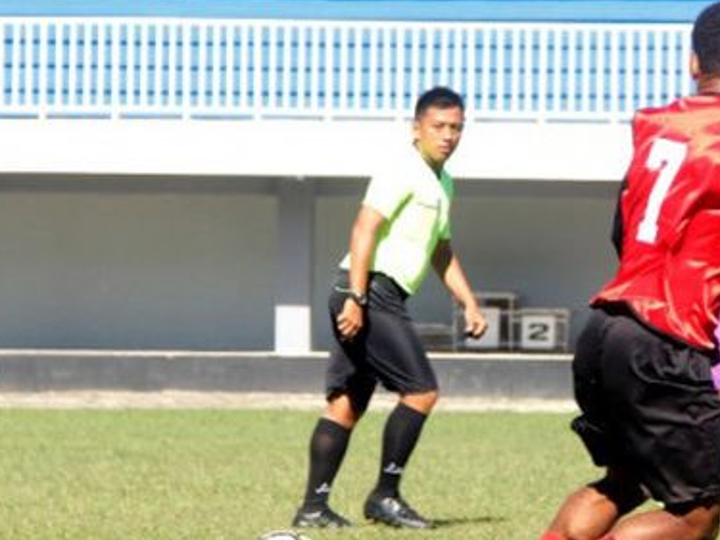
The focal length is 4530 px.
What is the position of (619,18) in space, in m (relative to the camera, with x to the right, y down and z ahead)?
(2.76, -2.68, 48.17)

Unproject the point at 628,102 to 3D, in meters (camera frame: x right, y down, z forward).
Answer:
(2.57, -1.60, 43.23)

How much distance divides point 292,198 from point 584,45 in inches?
136

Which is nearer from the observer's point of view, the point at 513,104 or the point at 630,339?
the point at 630,339

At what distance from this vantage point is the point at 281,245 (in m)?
44.4

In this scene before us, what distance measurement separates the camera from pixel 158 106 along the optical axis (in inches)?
1695

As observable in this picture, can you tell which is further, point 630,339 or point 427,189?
point 427,189

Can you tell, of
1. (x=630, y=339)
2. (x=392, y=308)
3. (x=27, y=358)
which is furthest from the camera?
(x=27, y=358)

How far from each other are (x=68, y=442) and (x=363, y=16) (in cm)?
1773

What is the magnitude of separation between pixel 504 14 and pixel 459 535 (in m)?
28.8

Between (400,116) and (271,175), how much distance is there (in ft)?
6.10

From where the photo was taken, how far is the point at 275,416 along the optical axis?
37544 mm

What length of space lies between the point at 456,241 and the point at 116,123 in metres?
5.51

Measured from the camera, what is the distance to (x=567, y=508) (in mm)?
13247

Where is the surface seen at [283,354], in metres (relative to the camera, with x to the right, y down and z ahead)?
(-0.72, 0.80, 42.83)

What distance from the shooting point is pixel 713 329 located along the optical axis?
12835 mm

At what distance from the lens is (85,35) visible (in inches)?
1698

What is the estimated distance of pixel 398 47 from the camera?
43.2m

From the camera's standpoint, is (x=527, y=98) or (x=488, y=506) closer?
(x=488, y=506)

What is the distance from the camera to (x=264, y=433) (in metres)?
33.6

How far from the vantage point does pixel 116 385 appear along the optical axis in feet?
138

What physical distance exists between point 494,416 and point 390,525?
17.1 m

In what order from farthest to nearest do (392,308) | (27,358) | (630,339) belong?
1. (27,358)
2. (392,308)
3. (630,339)
